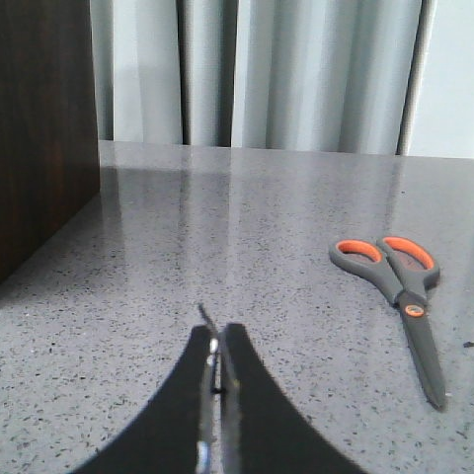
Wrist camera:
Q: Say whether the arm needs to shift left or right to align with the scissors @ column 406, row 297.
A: right
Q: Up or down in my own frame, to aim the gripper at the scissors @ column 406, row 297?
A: down
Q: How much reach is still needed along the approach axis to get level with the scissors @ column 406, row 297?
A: about 187 millimetres
